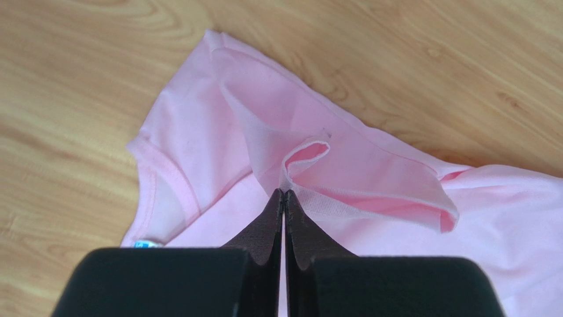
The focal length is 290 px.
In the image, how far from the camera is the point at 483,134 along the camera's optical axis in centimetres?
24.3

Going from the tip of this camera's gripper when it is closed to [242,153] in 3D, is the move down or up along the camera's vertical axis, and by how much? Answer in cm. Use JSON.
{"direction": "up", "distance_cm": 2.5}

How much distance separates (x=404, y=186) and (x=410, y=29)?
0.121m

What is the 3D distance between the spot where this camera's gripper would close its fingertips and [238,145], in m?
0.091

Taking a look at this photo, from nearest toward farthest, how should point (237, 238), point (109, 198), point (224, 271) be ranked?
1. point (224, 271)
2. point (237, 238)
3. point (109, 198)

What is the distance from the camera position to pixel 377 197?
218 mm

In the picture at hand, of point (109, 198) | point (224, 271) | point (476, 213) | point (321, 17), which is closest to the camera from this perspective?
point (224, 271)

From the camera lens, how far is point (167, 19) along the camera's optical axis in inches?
7.77

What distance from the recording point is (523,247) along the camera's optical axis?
267 mm

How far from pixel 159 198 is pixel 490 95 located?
28.6cm

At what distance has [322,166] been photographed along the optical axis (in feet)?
0.743

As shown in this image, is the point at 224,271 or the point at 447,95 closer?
the point at 224,271

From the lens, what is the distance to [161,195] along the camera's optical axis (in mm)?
231

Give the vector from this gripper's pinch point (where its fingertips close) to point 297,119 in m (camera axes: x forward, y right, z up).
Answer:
(0.070, 0.010, 0.051)

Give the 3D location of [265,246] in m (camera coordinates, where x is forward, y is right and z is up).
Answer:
(0.078, -0.005, -0.023)

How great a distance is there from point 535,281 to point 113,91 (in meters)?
0.414

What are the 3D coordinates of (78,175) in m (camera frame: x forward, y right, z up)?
(0.221, -0.162, -0.011)

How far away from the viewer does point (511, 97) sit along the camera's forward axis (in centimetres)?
23.6

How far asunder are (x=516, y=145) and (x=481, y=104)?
0.054 meters

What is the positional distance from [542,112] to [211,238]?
30.5 cm

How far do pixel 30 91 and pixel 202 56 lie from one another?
0.410 feet

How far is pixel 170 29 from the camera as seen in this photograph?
0.653 ft

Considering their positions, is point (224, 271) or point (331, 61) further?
point (331, 61)

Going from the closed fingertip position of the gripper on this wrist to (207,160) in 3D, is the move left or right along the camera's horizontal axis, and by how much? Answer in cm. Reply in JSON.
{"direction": "left", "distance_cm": 6.1}

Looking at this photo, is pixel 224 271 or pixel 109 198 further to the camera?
pixel 109 198

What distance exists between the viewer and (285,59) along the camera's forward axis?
21.2 cm

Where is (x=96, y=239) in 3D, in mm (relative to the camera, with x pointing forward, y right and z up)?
(237, -158, -66)
